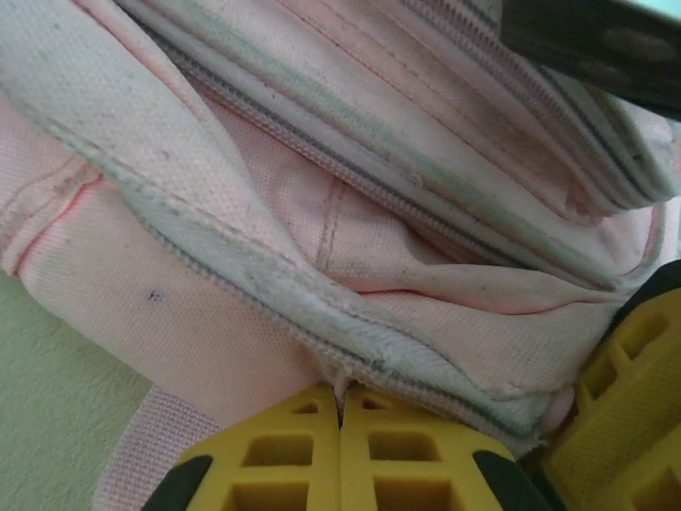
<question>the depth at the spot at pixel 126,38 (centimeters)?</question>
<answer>around 7.8 centimeters</answer>
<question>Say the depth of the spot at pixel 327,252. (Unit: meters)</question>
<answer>around 0.089 meters</answer>
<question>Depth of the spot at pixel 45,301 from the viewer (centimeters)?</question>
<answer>around 9.2 centimeters</answer>
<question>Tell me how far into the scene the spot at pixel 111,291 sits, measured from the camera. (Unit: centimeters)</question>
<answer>around 9.1 centimeters</answer>
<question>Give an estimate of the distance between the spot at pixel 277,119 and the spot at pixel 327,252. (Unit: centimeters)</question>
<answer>around 3.3 centimeters</answer>
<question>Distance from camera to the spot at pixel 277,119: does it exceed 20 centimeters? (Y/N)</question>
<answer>N</answer>
